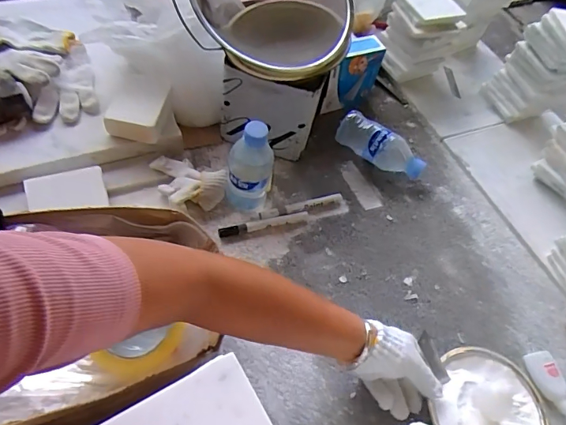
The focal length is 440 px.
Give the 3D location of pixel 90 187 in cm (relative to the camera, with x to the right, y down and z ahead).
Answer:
(-28.1, -3.6, 64.9)

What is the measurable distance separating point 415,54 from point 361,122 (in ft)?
0.682

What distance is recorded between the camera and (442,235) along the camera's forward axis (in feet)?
2.439

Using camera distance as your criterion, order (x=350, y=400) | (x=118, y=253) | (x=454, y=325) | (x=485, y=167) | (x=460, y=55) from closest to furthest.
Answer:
1. (x=118, y=253)
2. (x=350, y=400)
3. (x=454, y=325)
4. (x=485, y=167)
5. (x=460, y=55)

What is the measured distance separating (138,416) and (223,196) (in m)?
0.445

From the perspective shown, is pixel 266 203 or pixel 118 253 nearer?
pixel 118 253

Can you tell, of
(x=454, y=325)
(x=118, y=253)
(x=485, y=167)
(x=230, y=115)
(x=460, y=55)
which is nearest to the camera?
(x=118, y=253)

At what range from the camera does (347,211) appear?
74.7 centimetres

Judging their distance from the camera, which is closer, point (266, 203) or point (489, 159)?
point (266, 203)

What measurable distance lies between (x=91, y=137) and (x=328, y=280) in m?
0.416

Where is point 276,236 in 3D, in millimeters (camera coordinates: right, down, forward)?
(-10, 38, 695)

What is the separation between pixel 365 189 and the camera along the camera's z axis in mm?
790

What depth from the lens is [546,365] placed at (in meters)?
0.609

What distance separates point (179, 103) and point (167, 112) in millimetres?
55

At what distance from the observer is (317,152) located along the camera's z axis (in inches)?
32.56

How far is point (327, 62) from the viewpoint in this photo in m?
0.648

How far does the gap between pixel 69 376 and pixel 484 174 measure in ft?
2.409

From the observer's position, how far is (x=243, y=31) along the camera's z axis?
697mm

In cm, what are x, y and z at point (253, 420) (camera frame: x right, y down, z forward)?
(-1.8, 12.4, 26.5)

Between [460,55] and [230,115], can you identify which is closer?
[230,115]

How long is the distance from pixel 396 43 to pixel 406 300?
517mm

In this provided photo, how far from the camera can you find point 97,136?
0.670 meters

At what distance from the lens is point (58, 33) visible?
75.1 cm
